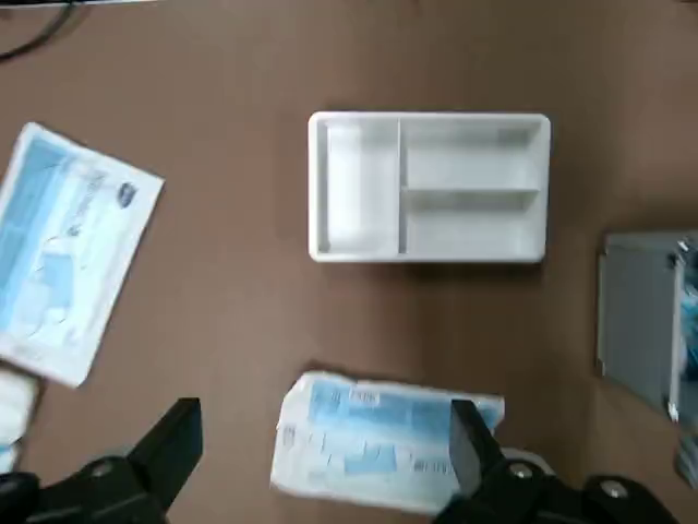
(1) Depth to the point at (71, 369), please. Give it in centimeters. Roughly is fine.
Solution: Estimated at 46 centimeters.
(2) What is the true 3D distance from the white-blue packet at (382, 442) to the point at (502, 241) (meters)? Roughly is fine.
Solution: Best guess: 0.25 meters.
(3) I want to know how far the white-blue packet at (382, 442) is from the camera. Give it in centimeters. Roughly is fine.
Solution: The white-blue packet at (382, 442) sits about 46 centimeters away.
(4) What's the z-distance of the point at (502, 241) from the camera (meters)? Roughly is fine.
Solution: 0.45 meters, roughly.
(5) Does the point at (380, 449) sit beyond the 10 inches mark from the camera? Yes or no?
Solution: Yes.
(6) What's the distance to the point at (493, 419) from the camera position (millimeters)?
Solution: About 471 millimeters from the camera.
